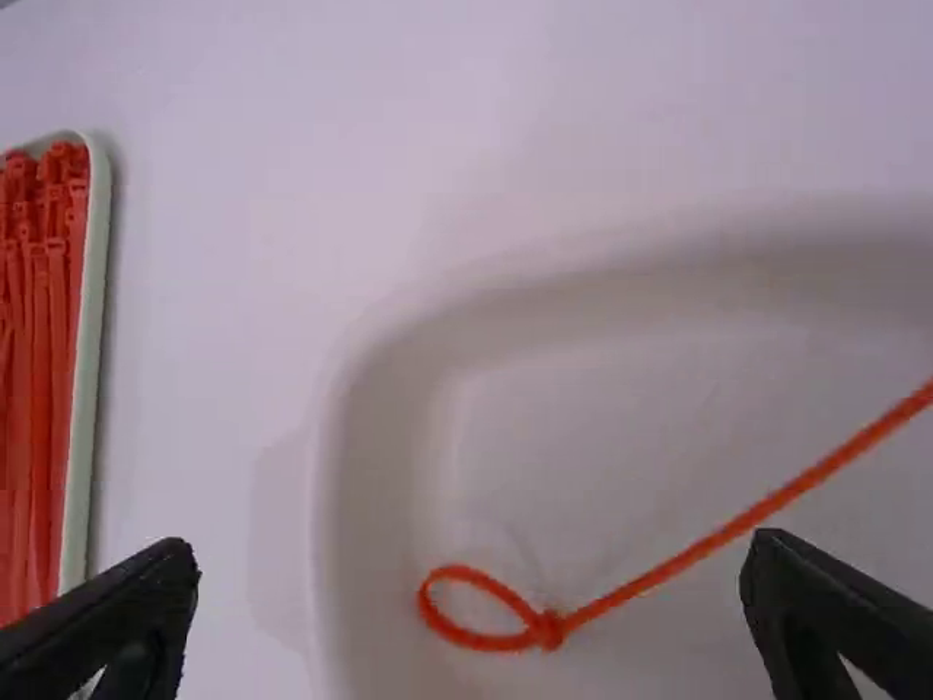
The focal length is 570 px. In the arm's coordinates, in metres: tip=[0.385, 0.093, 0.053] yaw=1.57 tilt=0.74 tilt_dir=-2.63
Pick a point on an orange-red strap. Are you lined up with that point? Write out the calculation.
Orange-red strap: pixel (545, 627)
Where the gripper would land if lowered vertically: (591, 516)
Offset right in the image: about -0.015 m
Offset up in the image: about -0.033 m
Image right, in the arm's axes = (cos(yaw), sin(yaw)) = (cos(1.57), sin(1.57)) = (0.001, 1.000)
Image up, in the arm's axes = (-sin(yaw), cos(yaw)) = (-1.000, 0.001)
Move = offset right * image right + offset up * image up = -0.015 * (0.001, 1.000) + (-0.033) * (-1.000, 0.001) = (0.033, -0.015) m
New position = tip + move = (0.385, 0.093) + (0.033, -0.015) = (0.418, 0.078) m
Length of the move = sqrt(0.033^2 + (-0.015)^2) = 0.036 m
Lined up (within 0.02 m)? 0.036 >= 0.02, so no
